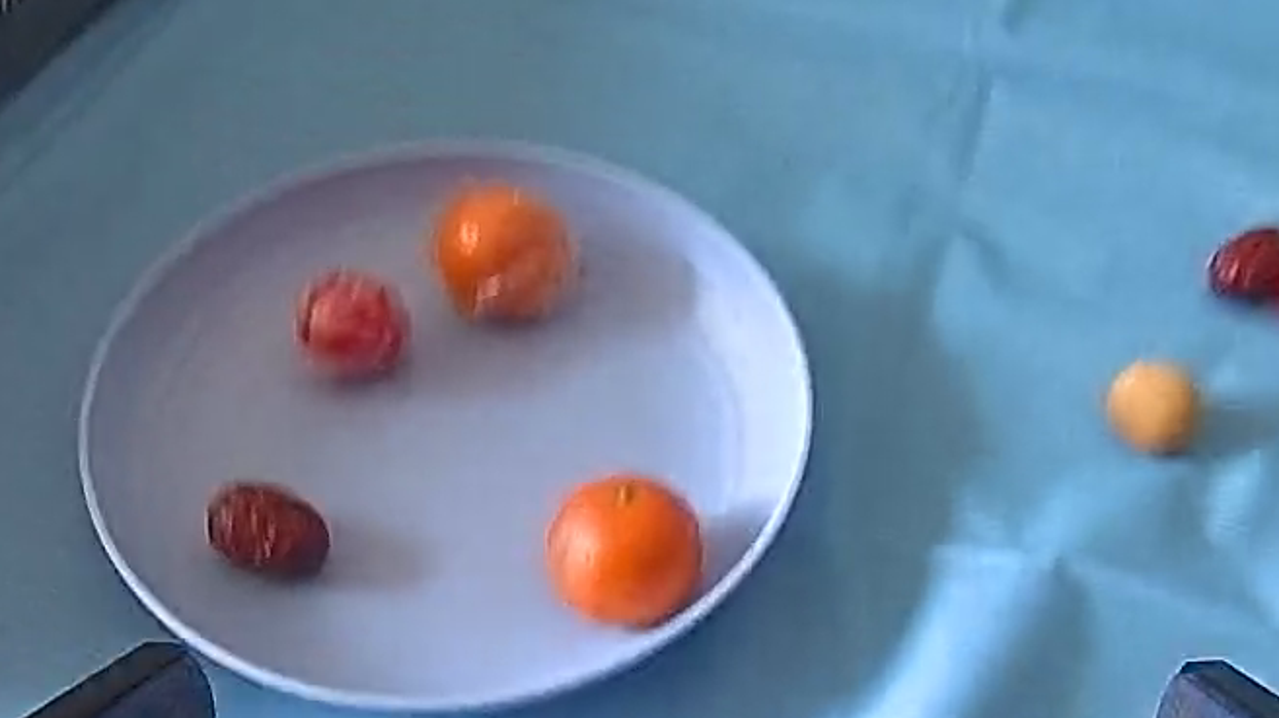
Horizontal move in the image needed to bring the red fruit at <271, 534> to the pale blue plate at <672, 366>: right.
Sliding the pale blue plate at <672, 366> over to the red fruit at <271, 534> would move it in the image in this vertical direction: down.
